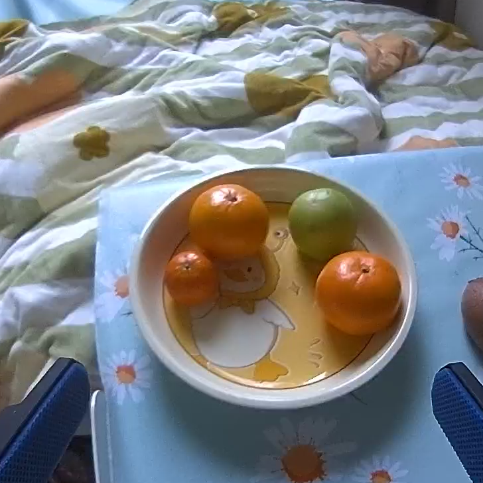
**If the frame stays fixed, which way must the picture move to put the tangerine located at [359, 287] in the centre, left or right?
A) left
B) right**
A)

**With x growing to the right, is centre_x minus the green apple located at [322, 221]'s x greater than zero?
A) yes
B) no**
B)

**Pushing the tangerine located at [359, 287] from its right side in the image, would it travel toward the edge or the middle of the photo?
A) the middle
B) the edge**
A)

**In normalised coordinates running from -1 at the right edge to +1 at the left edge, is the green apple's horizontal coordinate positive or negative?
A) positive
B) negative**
B)

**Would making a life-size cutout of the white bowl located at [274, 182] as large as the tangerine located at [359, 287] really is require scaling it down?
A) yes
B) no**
A)

